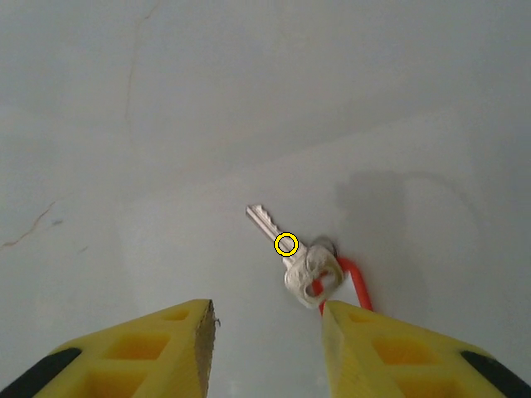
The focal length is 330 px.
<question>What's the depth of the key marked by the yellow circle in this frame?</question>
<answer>~15 centimeters.</answer>
